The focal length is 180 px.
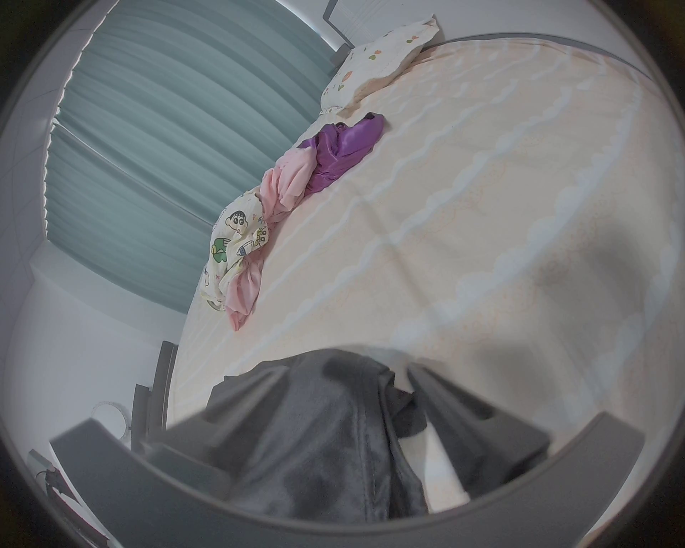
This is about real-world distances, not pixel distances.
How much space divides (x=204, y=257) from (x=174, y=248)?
1.106 feet

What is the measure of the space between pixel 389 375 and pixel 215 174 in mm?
1727

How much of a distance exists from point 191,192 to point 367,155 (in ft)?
5.531

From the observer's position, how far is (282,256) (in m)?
0.290

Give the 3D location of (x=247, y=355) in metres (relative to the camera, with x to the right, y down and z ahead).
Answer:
(-0.138, 0.118, 0.239)

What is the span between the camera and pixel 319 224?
0.249m

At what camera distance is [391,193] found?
17.4 centimetres

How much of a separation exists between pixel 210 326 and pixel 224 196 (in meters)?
1.339

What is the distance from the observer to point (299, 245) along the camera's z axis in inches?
10.32

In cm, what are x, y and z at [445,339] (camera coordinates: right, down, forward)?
(5.8, 3.7, 9.3)

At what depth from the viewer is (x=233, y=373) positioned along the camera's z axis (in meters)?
0.250

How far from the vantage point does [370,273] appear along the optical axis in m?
0.152

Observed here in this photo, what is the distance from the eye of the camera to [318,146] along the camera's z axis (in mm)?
274

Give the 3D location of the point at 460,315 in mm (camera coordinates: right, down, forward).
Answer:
(68, 23, 93)

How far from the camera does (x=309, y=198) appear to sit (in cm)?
32.4

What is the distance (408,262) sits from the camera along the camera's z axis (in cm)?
13.1

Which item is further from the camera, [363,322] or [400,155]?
[400,155]

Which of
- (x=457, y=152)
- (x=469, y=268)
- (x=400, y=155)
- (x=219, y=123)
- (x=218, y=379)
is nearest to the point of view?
(x=469, y=268)

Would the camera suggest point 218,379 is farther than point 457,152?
Yes

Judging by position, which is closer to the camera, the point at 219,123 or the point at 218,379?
the point at 218,379

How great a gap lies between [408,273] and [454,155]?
0.125 meters

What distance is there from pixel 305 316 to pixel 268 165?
1508 mm

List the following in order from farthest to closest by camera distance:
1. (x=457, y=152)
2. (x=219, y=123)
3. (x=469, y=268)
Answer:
(x=219, y=123), (x=457, y=152), (x=469, y=268)
